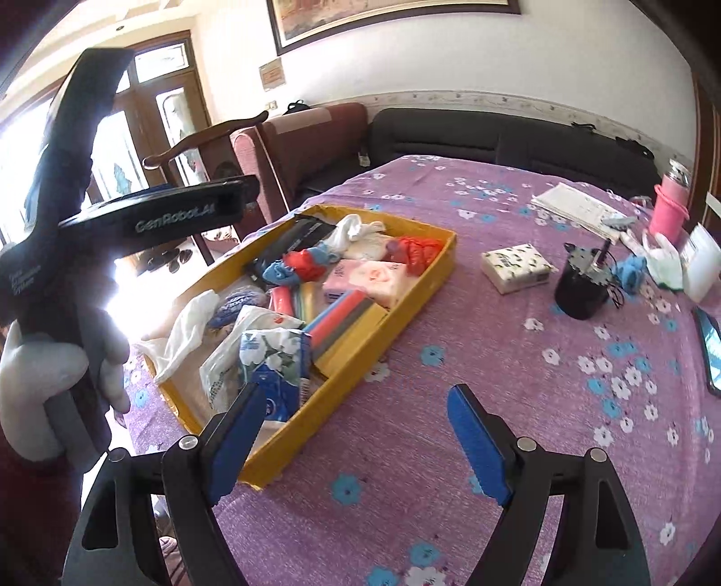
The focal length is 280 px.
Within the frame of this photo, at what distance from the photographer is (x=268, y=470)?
6.25 inches

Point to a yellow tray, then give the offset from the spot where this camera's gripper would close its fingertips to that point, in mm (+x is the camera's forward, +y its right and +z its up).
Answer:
[433, 280], offset (135, 75, 67)

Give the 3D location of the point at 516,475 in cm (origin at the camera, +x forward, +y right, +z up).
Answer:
(6.0, 4.7, -4.8)

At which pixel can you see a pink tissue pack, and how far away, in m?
(370,280), 0.275 m

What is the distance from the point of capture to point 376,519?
0.14 metres

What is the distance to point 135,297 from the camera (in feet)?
6.58

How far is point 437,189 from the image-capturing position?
0.51 meters

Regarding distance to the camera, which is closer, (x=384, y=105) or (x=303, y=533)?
(x=303, y=533)

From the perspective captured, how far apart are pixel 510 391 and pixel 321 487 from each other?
0.531 feet

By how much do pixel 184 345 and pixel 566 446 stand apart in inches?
13.26

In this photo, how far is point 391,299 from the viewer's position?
0.856 ft

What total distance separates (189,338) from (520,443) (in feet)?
0.88

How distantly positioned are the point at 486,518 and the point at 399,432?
0.09 metres

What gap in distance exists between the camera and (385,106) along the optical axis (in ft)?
5.09

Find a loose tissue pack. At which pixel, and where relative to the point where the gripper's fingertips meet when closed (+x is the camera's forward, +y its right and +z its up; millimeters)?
(516, 266), offset (135, 175, 85)

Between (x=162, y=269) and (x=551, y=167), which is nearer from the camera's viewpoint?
(x=551, y=167)

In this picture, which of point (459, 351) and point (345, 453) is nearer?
point (345, 453)

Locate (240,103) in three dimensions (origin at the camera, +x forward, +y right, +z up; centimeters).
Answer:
(211.2, -121.2, 218.8)

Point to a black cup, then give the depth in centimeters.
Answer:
(584,289), 20.6 centimeters

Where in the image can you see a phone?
(712, 352)

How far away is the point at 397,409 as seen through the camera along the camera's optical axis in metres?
0.20

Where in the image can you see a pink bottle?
(672, 210)

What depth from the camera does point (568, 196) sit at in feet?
1.40
